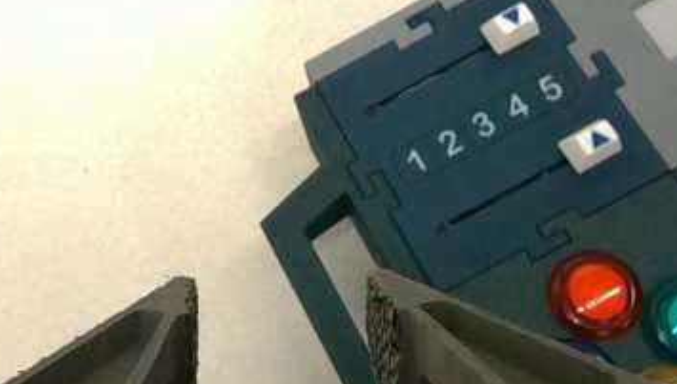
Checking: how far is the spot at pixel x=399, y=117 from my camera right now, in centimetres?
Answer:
33.9 cm
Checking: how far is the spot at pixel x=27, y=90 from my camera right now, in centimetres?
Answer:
44.9 cm
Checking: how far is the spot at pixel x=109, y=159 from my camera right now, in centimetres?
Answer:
43.7 cm
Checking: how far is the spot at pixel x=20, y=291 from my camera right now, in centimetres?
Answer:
42.3 cm
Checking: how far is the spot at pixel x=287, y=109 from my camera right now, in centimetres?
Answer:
43.7 cm
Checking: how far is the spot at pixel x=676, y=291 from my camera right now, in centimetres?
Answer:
31.2 cm
